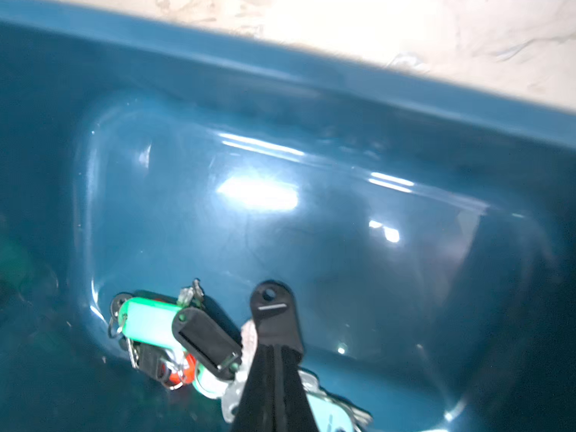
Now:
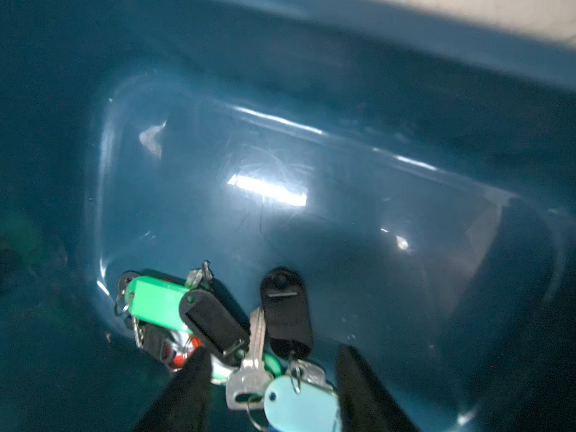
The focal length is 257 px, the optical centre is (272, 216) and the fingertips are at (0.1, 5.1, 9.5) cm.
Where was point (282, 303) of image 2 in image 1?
[272, 315]
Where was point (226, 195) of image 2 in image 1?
[212, 214]
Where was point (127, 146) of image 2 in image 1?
[112, 172]
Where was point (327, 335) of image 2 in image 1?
[318, 343]
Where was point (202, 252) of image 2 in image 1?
[191, 270]
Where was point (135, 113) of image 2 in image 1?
[119, 140]
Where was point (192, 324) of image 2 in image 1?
[185, 341]
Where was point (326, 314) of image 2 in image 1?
[316, 322]
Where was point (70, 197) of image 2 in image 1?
[59, 225]
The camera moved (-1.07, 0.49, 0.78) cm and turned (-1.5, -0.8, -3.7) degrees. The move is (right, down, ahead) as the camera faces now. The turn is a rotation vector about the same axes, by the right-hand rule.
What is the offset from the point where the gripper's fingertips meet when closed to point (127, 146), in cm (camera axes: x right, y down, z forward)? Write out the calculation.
Same point in image 1: (112, 172)
Lens distortion: small, but non-square pixels can throw off triangulation
Depth ~ 12.8 cm
Right of the camera ~ -7.2 cm
Down from the camera ~ -3.3 cm
Offset = (right, down, depth) - fingertips = (-7.2, -3.3, 12.8) - (0.1, 5.1, 9.5) = (-7.3, -8.4, 3.3) cm
Would the fingertips close on that exact spot? no
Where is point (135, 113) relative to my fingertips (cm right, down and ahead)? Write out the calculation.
Same point in image 1: (119, 140)
Lens distortion: small, but non-square pixels can throw off triangulation
Depth ~ 12.4 cm
Right of the camera ~ -6.6 cm
Down from the camera ~ -4.6 cm
Offset = (right, down, depth) - fingertips = (-6.6, -4.6, 12.4) - (0.1, 5.1, 9.5) = (-6.7, -9.7, 2.9) cm
Would the fingertips close on that exact spot? no
